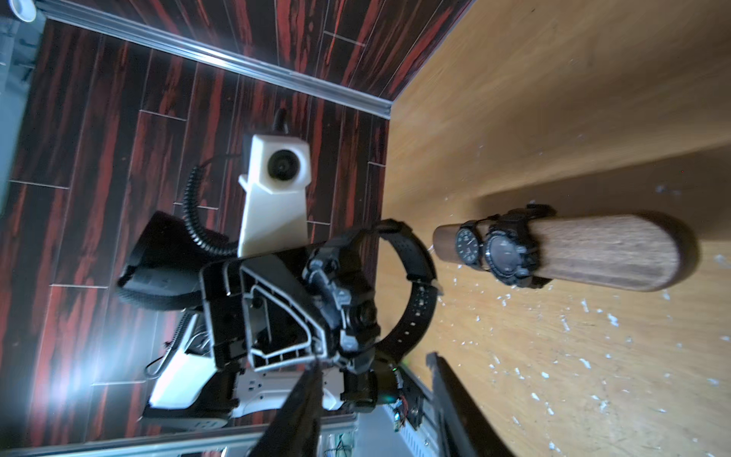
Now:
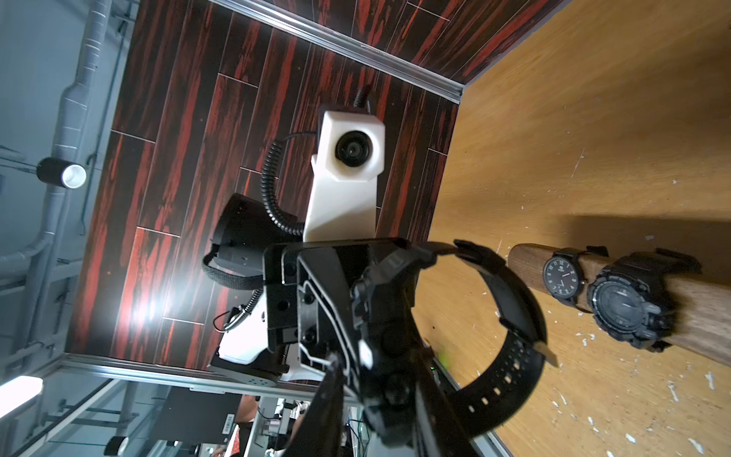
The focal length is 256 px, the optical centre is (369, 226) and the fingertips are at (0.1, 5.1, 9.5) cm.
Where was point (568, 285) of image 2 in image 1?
[473, 251]
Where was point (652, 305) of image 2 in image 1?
[520, 246]
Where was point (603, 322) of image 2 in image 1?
[496, 273]
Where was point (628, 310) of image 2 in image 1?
[509, 257]
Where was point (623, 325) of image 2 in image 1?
[508, 271]
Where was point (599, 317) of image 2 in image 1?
[493, 270]
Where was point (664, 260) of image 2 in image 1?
[527, 211]
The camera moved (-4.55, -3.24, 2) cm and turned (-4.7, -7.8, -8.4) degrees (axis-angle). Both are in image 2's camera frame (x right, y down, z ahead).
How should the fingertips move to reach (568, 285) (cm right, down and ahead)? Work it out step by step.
Match in image 1: (473, 251)
Lens distortion: small
Corrected for the turn = (473, 251) rotated by (4.7, 7.8, 8.4) degrees = (512, 249)
Parallax in x = 512 - 568 = -56 px
Pixels from centre = 512 - 369 = 143 px
Depth = (focal length · move right - pixels from centre · move ahead) / parallax = (256 · (-4.55) - 143 · 2) / (-56) = (-1164.8 - 286) / (-56) = -1450.8 / (-56) = 25.9 cm
Right of the camera ≈ 20.1 cm
Down from the camera ≈ 5.6 cm
From the fingertips = (right, down, depth) - fingertips = (20.1, 5.6, 25.9) - (0.1, 5.1, 9.5) = (20.0, 0.5, 16.4) cm
Between the fingers? no
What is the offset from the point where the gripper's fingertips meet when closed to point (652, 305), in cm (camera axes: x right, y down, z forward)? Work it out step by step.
Match in image 1: (520, 246)
Lens distortion: small
Corrected for the turn = (520, 246) rotated by (4.7, 7.8, 8.4) degrees = (566, 252)
Parallax in x = 566 - 652 = -86 px
Pixels from centre = 566 - 369 = 197 px
Depth = (focal length · move right - pixels from centre · move ahead) / parallax = (256 · (-4.55) - 197 · 2) / (-86) = (-1164.8 - 394) / (-86) = -1558.8 / (-86) = 18.1 cm
Right of the camera ≈ 20.1 cm
Down from the camera ≈ 5.2 cm
From the fingertips = (right, down, depth) - fingertips = (20.1, 5.2, 18.1) - (0.1, 5.1, 9.5) = (20.0, 0.1, 8.6) cm
Between the fingers? no
